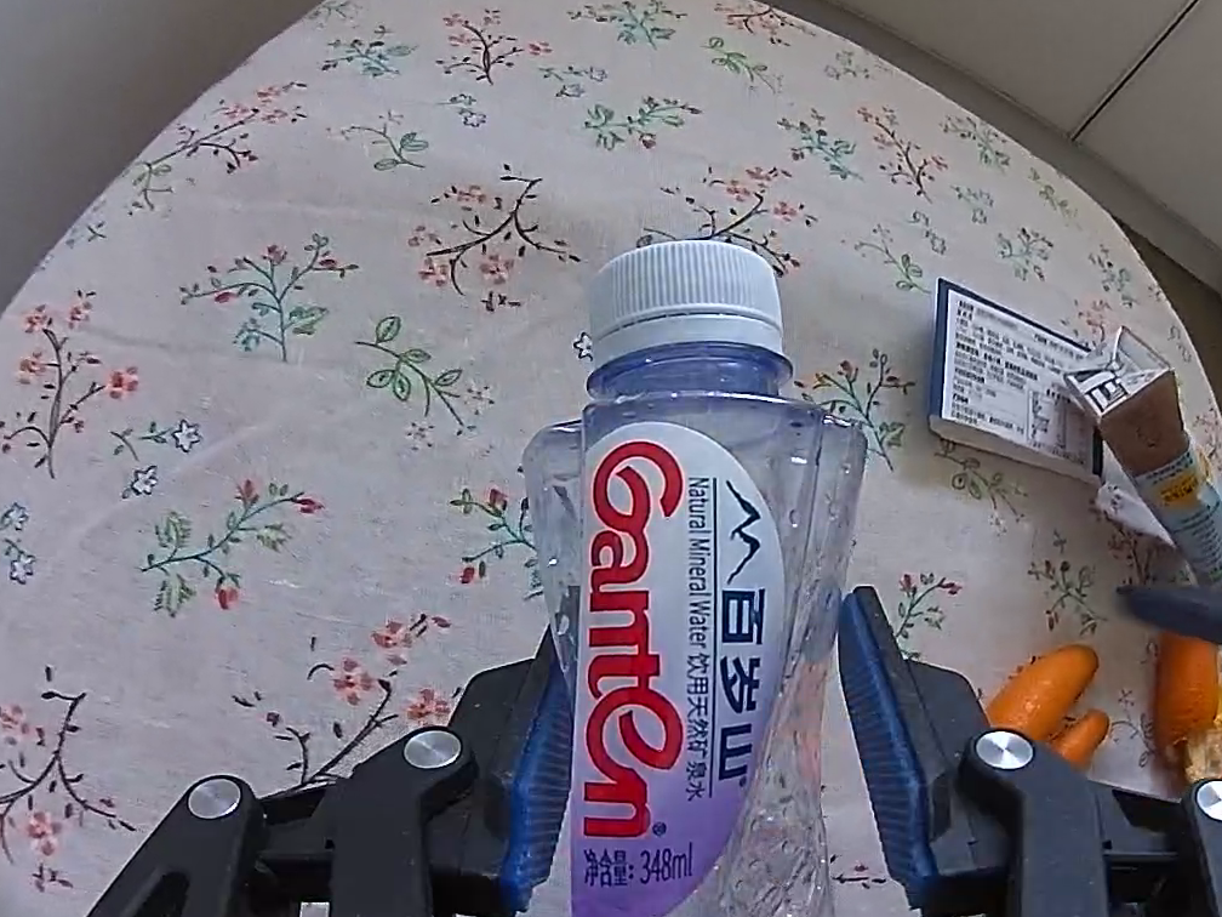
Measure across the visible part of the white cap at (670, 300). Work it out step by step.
True size ~ 2.9 cm
Edges: (589, 306), (778, 294)
Apparent size = sqrt((778 - 589)**2 + (306 - 294)**2) = 189 px
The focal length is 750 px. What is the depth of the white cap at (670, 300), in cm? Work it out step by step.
Depth = focal length * true size / apparent size = 750 * 2.9 / 189 = 11.5 cm
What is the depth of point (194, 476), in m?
0.164
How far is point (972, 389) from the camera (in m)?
0.262
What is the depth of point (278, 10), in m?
0.412
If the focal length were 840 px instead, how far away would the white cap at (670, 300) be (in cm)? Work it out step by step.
Depth = focal length * true size / apparent size = 840 * 2.9 / 189 = 12.9 cm
